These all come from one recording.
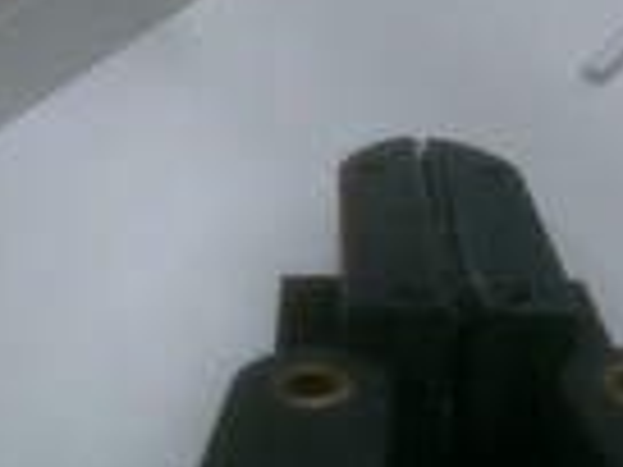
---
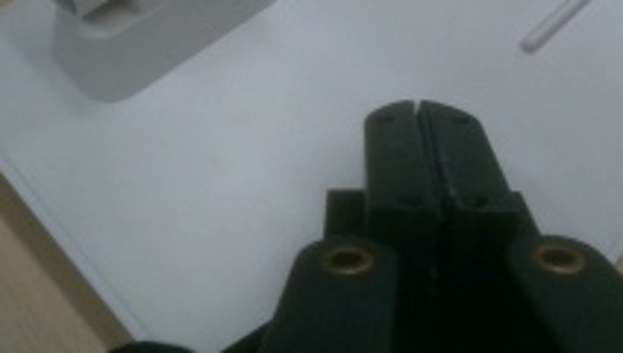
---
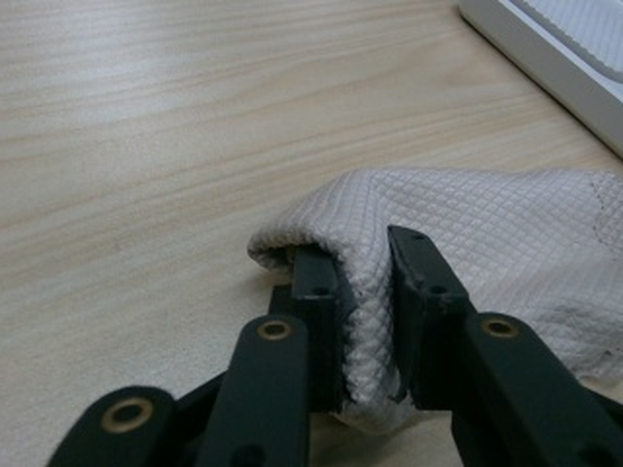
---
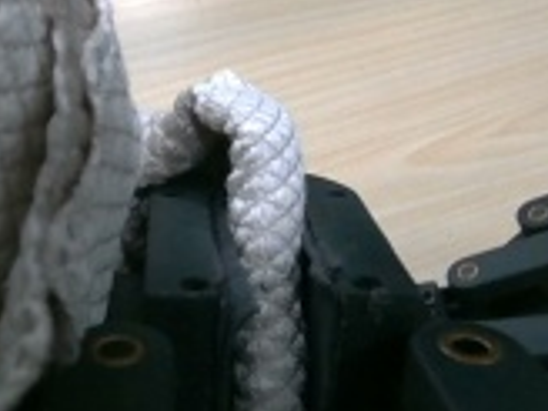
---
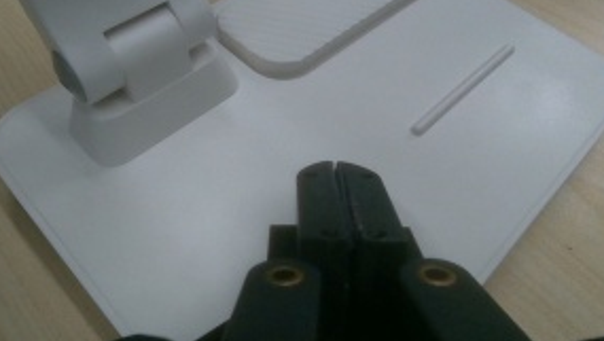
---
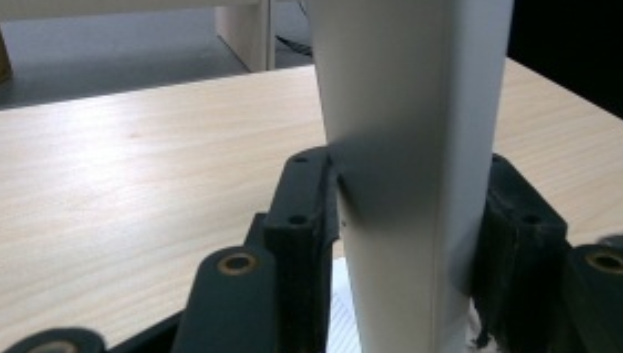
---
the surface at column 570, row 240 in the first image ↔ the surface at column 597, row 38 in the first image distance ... 32mm
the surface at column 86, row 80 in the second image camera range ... 123mm
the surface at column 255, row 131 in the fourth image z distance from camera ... 96mm
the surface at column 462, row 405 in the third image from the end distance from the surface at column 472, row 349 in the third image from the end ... 11mm
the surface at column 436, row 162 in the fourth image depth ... 310mm
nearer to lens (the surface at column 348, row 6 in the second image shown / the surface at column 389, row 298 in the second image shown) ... the surface at column 389, row 298 in the second image shown
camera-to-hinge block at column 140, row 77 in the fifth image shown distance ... 110mm
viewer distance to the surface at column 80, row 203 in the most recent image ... 373mm
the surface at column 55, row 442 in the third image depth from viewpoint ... 90mm
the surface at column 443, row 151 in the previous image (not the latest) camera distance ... 131mm
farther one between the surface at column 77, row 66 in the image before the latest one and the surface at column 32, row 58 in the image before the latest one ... the surface at column 32, row 58 in the image before the latest one
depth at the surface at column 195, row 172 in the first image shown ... 121mm
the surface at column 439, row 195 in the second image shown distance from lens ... 79mm
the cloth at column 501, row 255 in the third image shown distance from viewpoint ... 110mm
